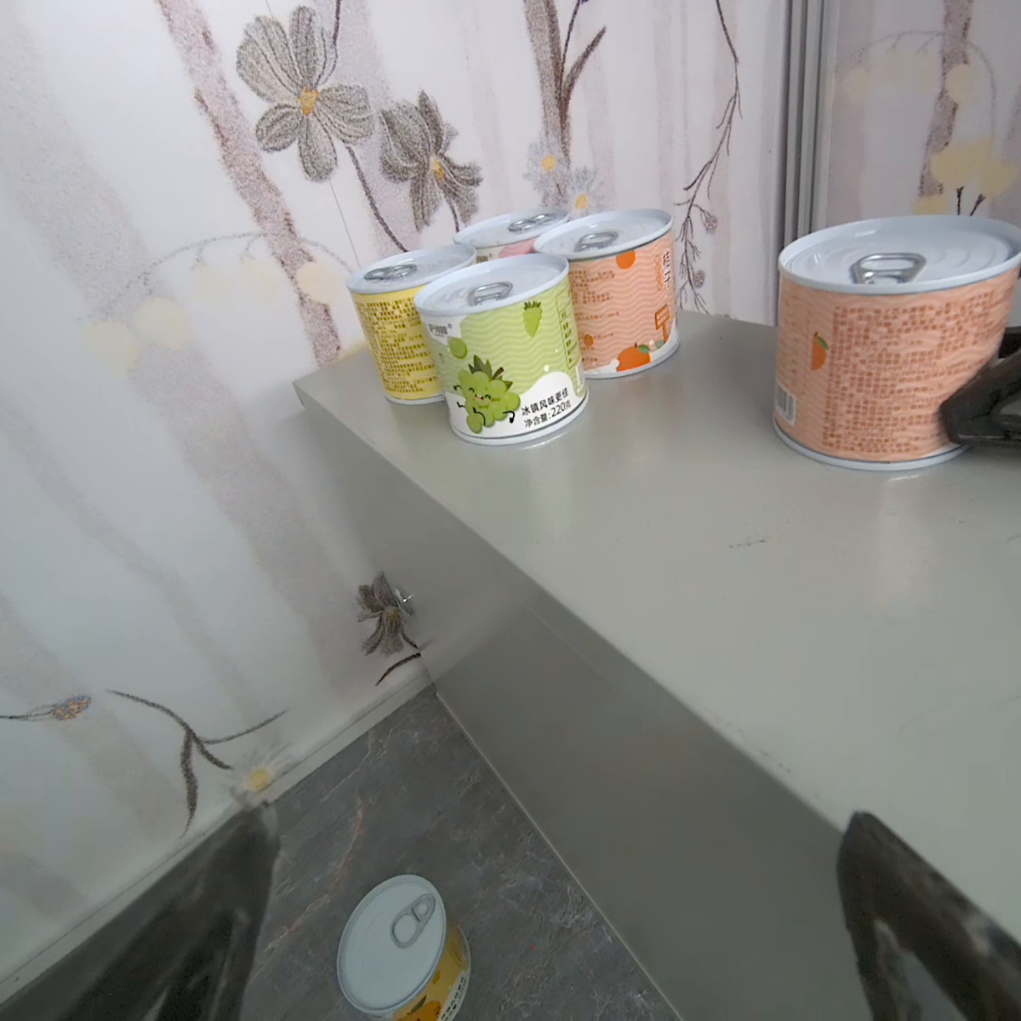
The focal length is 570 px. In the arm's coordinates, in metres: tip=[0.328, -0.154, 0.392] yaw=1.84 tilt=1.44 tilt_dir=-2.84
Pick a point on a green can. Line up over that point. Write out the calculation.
Green can: pixel (496, 313)
Where the gripper would land: (584, 935)
Error right in the image ≈ -0.016 m
Error up in the image ≈ 0.193 m
Image right, in the arm's axes = (cos(yaw), sin(yaw)) = (cos(1.84), sin(1.84)) = (-0.266, 0.964)
Image up, in the arm's axes = (-sin(yaw), cos(yaw)) = (-0.964, -0.266)
Move = error right * image right + error up * image up = -0.016 * (-0.266, 0.964) + 0.193 * (-0.964, -0.266) = (-0.182, -0.067) m
New position = tip + move = (0.328, -0.154) + (-0.182, -0.067) = (0.146, -0.221) m
Distance to move = sqrt((-0.182)^2 + (-0.067)^2) = 0.194 m
Lined up before moving (within 0.02 m)? 0.194 >= 0.02, so no
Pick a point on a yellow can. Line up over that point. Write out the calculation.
Yellow can: pixel (383, 285)
Where the gripper would land: (584, 935)
Error right in the image ≈ -0.084 m
Error up in the image ≈ 0.268 m
Image right, in the arm's axes = (cos(yaw), sin(yaw)) = (cos(1.84), sin(1.84)) = (-0.266, 0.964)
Image up, in the arm's axes = (-sin(yaw), cos(yaw)) = (-0.964, -0.266)
Move = error right * image right + error up * image up = -0.084 * (-0.266, 0.964) + 0.268 * (-0.964, -0.266) = (-0.236, -0.152) m
New position = tip + move = (0.328, -0.154) + (-0.236, -0.152) = (0.092, -0.306) m
Distance to move = sqrt((-0.236)^2 + (-0.152)^2) = 0.281 m
Lined up before moving (within 0.02 m)? 0.281 >= 0.02, so no
